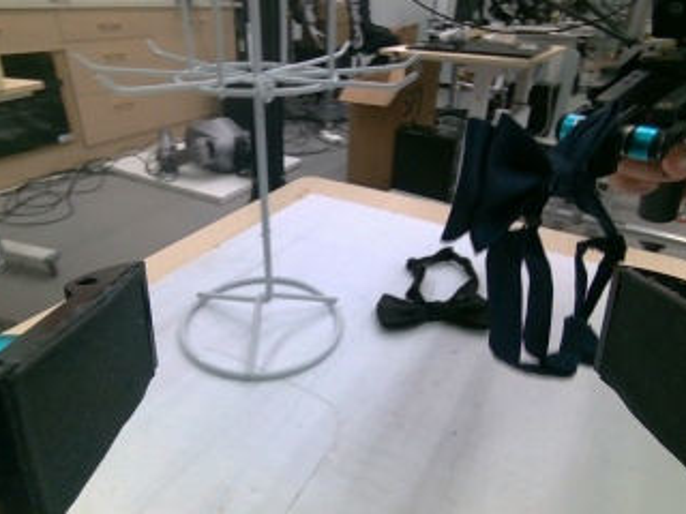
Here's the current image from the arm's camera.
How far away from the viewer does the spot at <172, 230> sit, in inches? Roughly 76.7 in.
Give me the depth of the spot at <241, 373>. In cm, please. Roughly 34.1 cm.
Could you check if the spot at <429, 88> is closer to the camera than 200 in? Yes.
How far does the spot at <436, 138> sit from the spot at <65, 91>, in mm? Roughly 1911 mm.
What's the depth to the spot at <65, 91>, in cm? Roughly 236.2 cm.
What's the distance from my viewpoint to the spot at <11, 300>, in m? Roughly 1.476 m.
